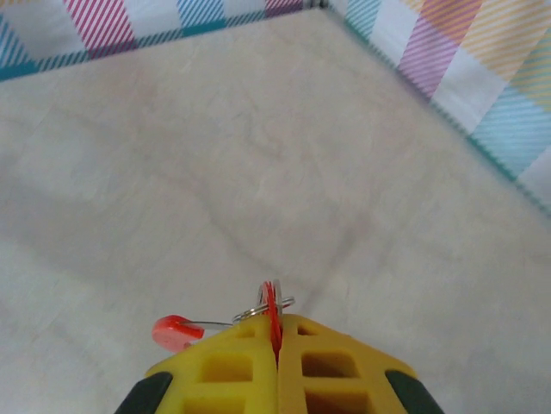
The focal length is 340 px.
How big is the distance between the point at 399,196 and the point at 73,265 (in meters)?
0.384

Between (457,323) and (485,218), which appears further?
(485,218)

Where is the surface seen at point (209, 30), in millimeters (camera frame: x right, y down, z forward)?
(-123, -352, 667)

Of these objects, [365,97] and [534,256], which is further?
[365,97]

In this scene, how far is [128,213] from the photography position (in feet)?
1.305

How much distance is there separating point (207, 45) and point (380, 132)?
0.335m

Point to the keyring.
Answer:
(272, 310)

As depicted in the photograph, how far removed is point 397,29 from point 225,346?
2.019 ft

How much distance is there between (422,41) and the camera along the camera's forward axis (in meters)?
0.514

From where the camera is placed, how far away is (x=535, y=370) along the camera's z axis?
313 mm

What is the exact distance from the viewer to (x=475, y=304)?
34.6 cm

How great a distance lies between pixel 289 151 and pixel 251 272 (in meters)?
0.178

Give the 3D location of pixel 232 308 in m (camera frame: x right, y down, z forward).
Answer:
(-0.039, 0.100, 0.340)

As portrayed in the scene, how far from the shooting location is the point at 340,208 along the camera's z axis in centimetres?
40.7

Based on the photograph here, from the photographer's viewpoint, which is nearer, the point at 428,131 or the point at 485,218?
the point at 485,218

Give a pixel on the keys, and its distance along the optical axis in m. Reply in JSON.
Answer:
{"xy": [175, 329], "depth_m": 0.142}

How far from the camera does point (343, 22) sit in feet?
2.144

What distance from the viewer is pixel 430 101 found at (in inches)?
21.14

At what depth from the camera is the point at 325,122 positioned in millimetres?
486
